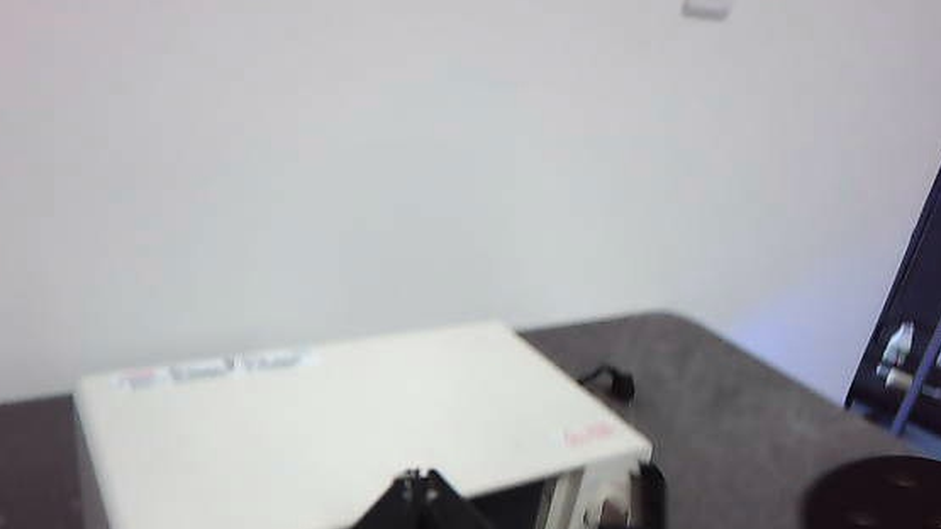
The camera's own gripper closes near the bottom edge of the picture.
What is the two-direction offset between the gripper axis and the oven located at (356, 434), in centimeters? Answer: left by 4.4 centimeters / down by 17.1 centimeters
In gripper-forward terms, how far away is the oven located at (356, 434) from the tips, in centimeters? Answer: 36.0 centimeters
